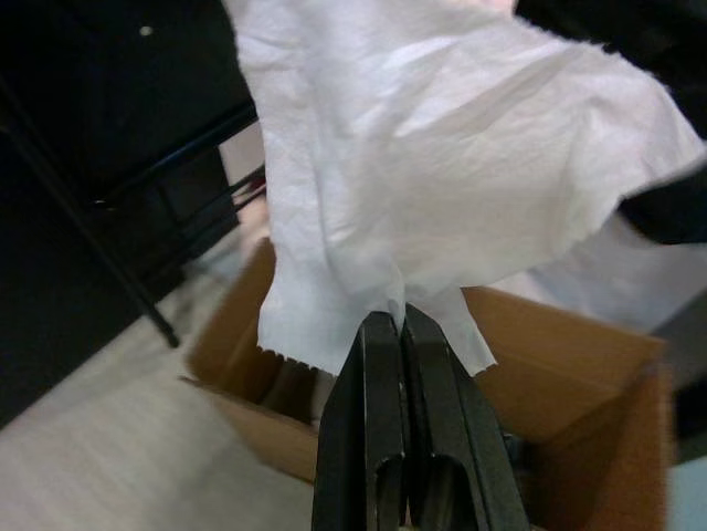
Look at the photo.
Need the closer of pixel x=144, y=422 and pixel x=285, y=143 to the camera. pixel x=285, y=143
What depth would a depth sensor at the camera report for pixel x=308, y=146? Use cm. 11.7 cm
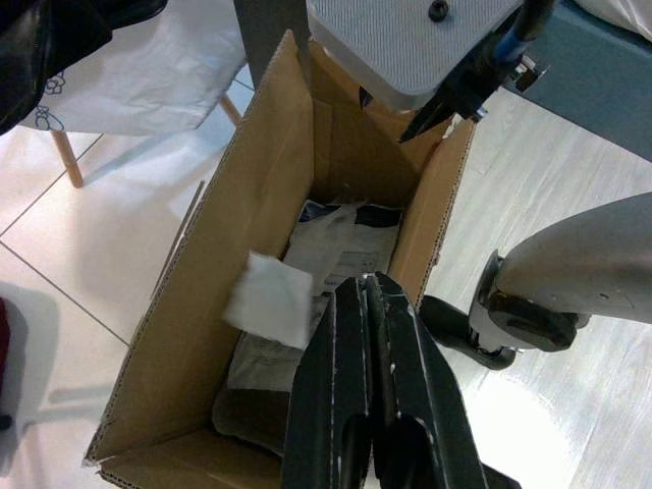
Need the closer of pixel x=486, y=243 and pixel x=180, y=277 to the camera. pixel x=180, y=277
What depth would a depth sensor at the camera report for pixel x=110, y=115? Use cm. 55.2 cm
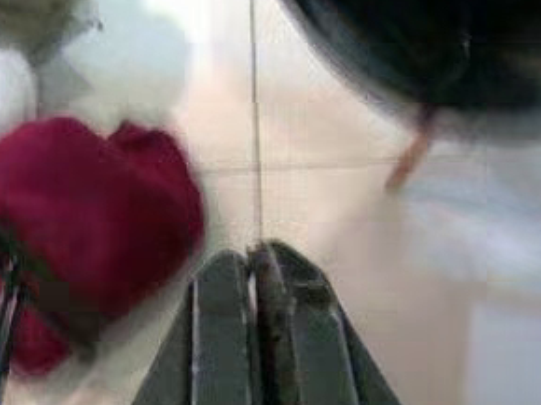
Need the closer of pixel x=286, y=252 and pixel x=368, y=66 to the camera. pixel x=286, y=252
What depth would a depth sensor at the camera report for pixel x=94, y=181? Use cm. 83.0 cm
